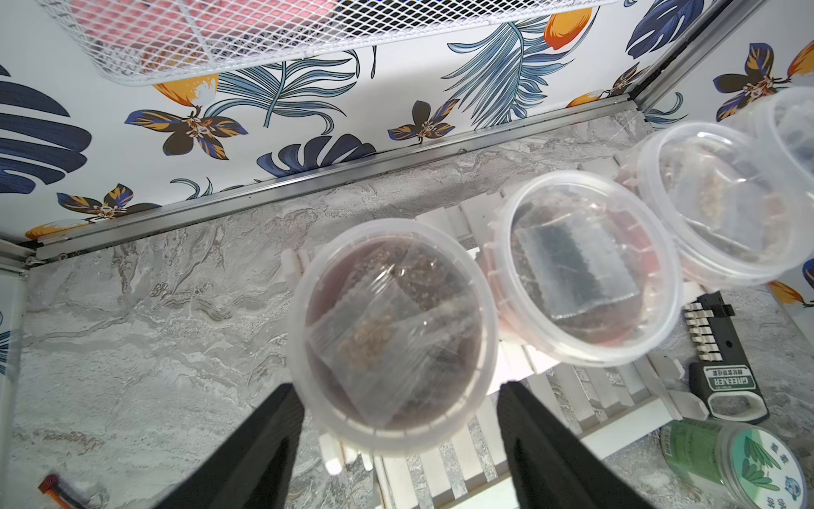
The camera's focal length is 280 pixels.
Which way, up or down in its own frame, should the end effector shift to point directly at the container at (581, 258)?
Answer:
up
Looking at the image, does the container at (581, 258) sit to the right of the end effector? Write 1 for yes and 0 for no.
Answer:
1
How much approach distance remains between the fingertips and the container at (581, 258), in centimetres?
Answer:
3.1 cm
